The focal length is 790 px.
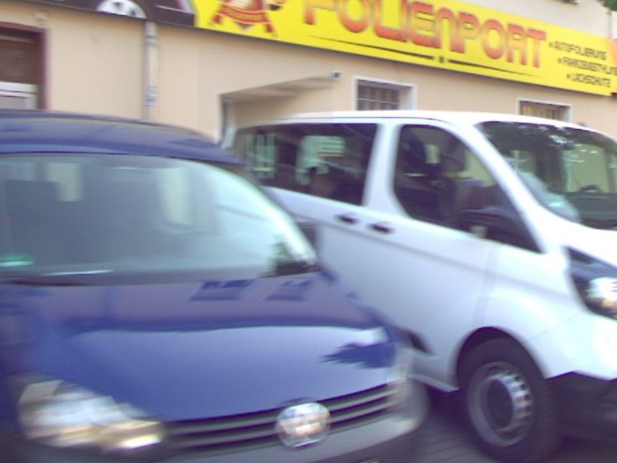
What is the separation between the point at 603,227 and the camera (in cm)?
411

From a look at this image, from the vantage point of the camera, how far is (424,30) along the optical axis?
36.5ft

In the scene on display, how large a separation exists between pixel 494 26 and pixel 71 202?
841 cm

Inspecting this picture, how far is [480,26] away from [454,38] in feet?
2.06

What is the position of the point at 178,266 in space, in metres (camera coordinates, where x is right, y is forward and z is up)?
(-0.54, 3.47, -0.14)

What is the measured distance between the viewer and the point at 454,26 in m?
11.5

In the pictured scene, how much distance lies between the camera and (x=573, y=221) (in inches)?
164

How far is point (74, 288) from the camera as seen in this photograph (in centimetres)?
310

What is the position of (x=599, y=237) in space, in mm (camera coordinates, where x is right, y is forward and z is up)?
(1524, 4008, -32)

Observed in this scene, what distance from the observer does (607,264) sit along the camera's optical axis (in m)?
3.90

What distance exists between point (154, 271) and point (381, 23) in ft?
26.2

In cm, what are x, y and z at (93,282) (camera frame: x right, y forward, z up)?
(-81, 315, -18)

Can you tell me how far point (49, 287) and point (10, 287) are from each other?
126 millimetres

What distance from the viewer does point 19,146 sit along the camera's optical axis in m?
3.82

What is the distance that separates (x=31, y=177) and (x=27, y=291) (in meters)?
2.48

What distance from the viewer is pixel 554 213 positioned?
13.9ft

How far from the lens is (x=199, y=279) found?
3350 mm
